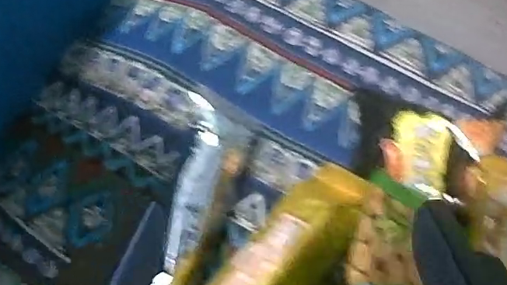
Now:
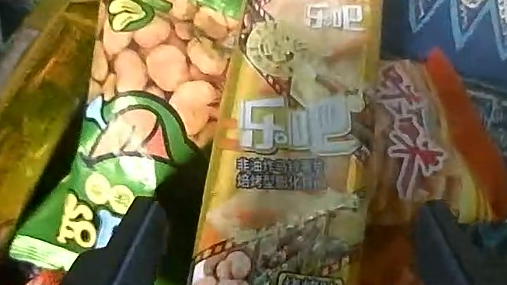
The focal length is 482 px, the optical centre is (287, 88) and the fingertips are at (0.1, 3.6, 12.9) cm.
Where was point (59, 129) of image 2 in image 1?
out of view
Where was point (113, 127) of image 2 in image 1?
out of view
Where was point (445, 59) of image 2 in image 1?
out of view
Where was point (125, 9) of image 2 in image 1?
[389, 227]
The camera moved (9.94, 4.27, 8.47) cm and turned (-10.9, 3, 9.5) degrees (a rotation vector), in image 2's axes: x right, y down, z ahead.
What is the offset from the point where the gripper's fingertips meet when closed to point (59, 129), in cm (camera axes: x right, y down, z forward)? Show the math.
Match in image 1: out of view, so can't triangulate
Depth: about 17.2 cm
Right of the camera: about -8.8 cm
Down from the camera: about 1.6 cm
From the fingertips = (right, down, depth) - fingertips = (-8.8, 1.6, 17.2) - (0.1, 3.6, 12.9) = (-8.9, -2.0, 4.3) cm
Would the fingertips close on that exact spot? no
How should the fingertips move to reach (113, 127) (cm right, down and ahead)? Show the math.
Match in image 1: out of view, so can't triangulate
Depth: about 14.0 cm
Right of the camera: about -5.3 cm
Down from the camera: about 1.2 cm
From the fingertips = (right, down, depth) - fingertips = (-5.3, 1.2, 14.0) - (0.1, 3.6, 12.9) = (-5.4, -2.4, 1.1) cm
Would the fingertips close on that exact spot? no
